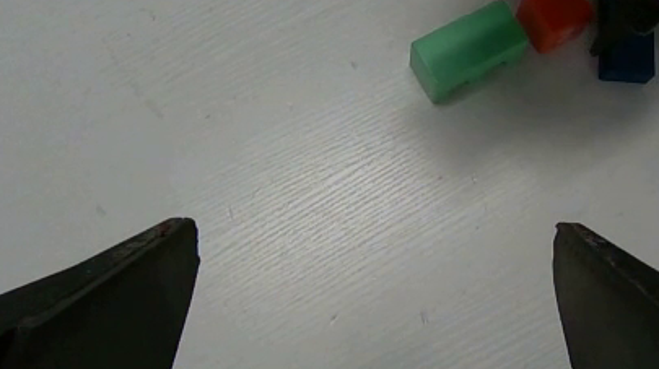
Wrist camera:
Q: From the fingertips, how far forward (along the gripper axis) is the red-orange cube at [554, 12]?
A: 8.4 inches
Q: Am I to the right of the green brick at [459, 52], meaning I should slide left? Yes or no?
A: no
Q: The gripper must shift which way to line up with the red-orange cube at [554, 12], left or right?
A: right
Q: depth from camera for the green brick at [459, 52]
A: 13.8 inches
